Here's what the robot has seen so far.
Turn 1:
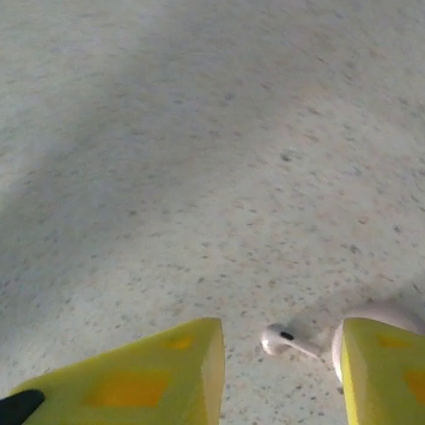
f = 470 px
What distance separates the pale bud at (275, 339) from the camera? ~253 mm
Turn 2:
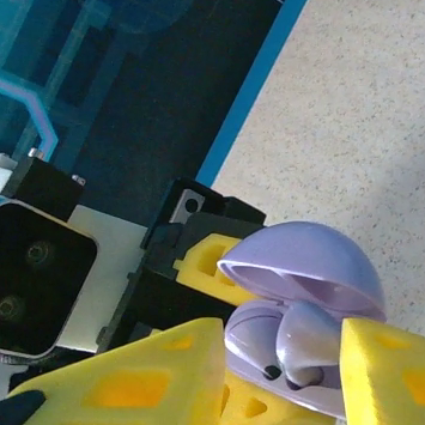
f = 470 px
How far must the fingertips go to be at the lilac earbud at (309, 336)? ~7 mm
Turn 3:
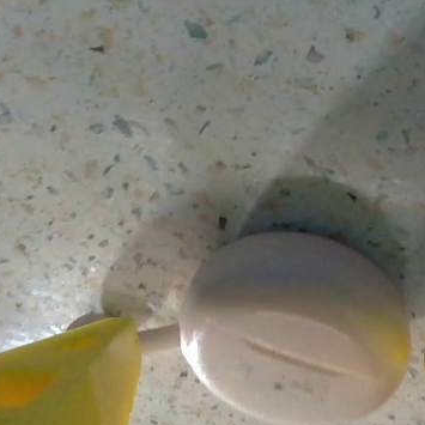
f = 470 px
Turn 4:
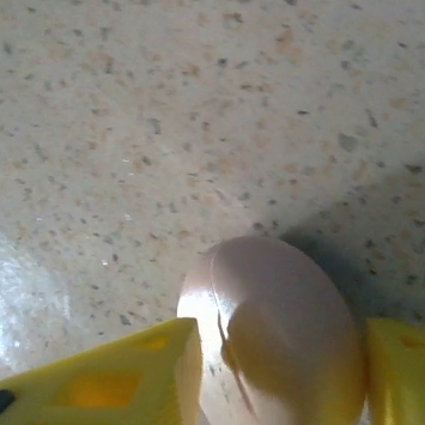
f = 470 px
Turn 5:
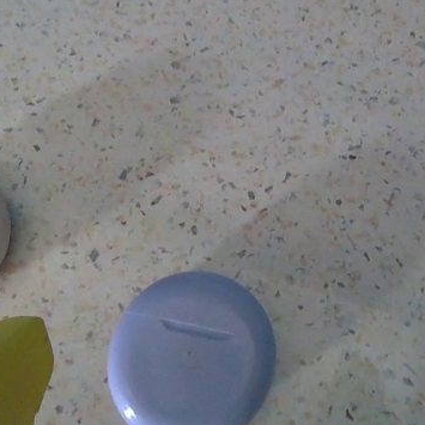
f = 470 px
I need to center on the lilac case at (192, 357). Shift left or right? left
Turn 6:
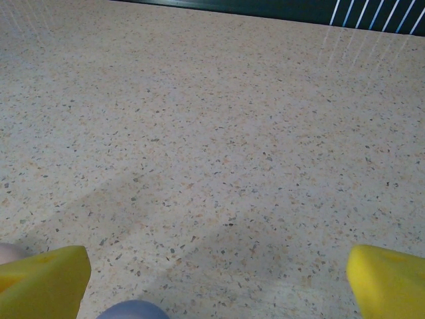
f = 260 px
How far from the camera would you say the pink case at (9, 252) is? ~152 mm
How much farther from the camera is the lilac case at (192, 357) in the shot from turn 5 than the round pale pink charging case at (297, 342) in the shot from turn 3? 40 mm
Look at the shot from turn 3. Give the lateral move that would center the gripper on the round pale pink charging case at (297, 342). right by 3 mm
